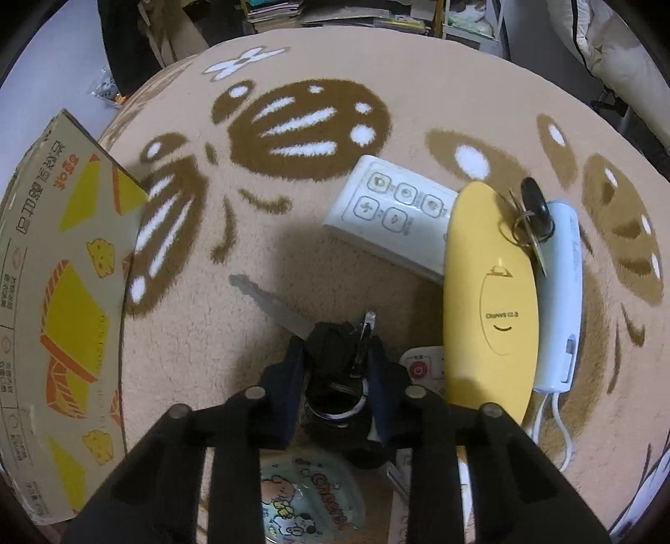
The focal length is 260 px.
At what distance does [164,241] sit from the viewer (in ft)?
0.485

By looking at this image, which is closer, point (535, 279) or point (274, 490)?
point (274, 490)

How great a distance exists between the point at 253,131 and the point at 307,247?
106 millimetres

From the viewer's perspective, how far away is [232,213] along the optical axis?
0.147 metres

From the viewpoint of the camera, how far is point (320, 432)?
0.326 ft

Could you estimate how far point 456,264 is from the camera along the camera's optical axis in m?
0.107

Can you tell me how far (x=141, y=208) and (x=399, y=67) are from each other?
10.15 inches

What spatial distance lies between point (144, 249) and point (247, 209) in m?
0.087

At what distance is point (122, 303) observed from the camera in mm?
136

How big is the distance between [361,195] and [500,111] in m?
0.171

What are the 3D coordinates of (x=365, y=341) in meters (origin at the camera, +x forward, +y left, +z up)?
(0.111, -0.013, -0.028)

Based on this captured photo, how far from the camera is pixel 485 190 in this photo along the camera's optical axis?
117mm

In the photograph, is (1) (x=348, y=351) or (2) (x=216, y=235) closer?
(1) (x=348, y=351)

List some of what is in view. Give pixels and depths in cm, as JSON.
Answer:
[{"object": "silver key blade", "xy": [272, 301], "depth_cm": 13.0}, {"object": "small key", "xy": [534, 209], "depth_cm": 8.7}, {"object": "white button remote", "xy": [394, 214], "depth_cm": 12.0}, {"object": "cartoon tag", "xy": [310, 498], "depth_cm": 8.1}]

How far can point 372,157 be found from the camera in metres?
0.129

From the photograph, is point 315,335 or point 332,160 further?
point 332,160

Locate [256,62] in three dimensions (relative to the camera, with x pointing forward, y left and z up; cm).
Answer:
(20.3, 8.7, 23.9)

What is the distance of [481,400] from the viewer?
0.089m
